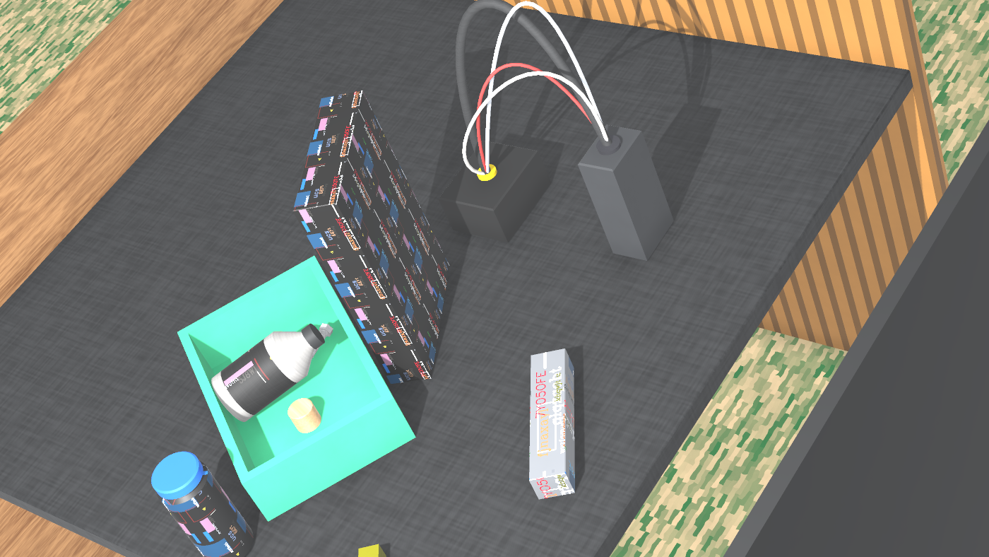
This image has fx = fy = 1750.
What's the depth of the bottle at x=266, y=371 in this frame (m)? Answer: 2.13 metres
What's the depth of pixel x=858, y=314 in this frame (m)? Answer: 2.71 metres
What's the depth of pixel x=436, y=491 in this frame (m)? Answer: 2.01 metres
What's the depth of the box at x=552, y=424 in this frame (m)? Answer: 1.98 metres
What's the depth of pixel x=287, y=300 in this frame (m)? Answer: 2.26 metres
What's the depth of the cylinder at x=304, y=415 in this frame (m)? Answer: 2.12 metres
